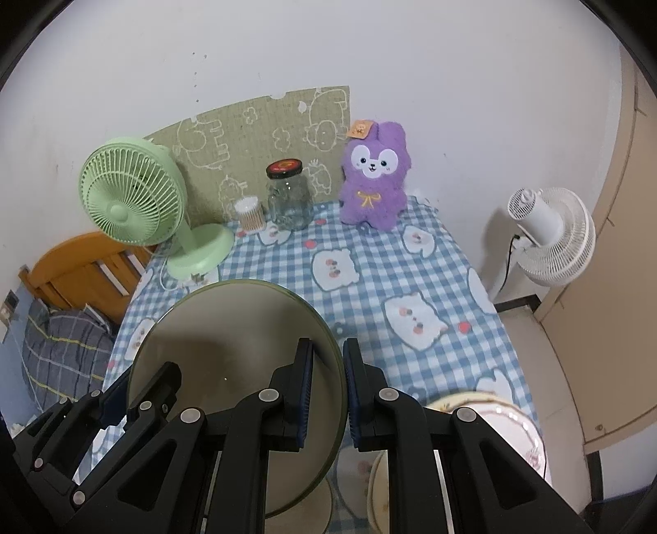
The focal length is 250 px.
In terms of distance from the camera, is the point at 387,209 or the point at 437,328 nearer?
the point at 437,328

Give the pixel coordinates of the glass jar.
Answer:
[289, 197]

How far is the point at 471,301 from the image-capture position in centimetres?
36.3

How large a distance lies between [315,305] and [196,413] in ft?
1.08

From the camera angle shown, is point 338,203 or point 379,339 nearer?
point 379,339

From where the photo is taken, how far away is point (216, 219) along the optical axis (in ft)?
1.90

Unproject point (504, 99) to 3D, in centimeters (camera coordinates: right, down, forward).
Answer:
(43.2, -44.4, 37.6)

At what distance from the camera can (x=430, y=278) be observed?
0.41m

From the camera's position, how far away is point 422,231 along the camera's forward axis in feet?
1.55

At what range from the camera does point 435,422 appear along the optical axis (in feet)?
0.22

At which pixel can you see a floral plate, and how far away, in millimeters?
(517, 431), 183 millimeters

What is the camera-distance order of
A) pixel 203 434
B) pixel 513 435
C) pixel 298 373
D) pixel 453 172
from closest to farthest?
pixel 203 434
pixel 298 373
pixel 513 435
pixel 453 172

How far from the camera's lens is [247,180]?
0.52 meters

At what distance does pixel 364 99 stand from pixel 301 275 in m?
0.38

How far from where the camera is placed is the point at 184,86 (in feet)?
1.07

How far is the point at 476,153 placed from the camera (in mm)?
497

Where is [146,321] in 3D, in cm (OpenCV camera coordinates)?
(-35.4, 7.7, 40.3)

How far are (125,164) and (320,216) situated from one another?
41.3 cm

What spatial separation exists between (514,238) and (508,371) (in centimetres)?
41.5

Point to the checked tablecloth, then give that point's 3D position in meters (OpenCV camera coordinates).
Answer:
[369, 263], at (0.075, -0.033, 0.436)
